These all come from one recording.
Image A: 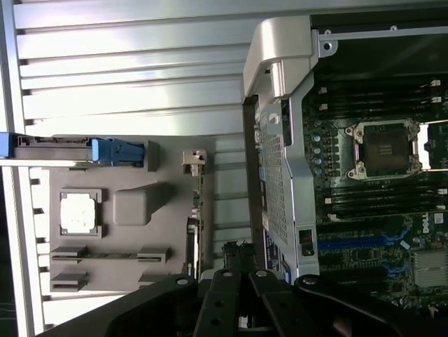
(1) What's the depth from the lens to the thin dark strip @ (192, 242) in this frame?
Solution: 29.2 centimeters
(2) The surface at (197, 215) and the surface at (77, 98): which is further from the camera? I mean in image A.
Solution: the surface at (77, 98)
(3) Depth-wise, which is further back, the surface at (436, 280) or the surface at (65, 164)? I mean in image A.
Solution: the surface at (436, 280)
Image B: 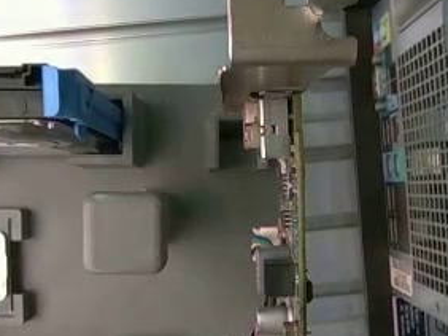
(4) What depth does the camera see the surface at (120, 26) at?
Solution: 36.8 centimeters
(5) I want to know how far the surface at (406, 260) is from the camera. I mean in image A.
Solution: 35.9 centimeters
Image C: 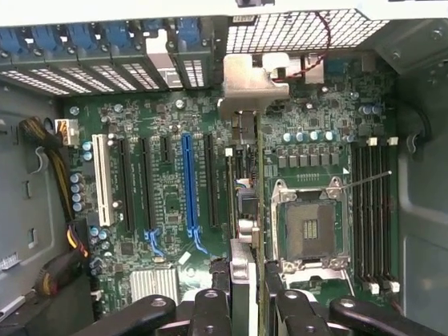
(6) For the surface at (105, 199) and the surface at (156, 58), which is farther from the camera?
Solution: the surface at (105, 199)
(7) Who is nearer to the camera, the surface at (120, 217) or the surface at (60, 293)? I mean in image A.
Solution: the surface at (120, 217)
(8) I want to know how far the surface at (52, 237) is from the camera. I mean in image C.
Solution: 27.8 centimeters
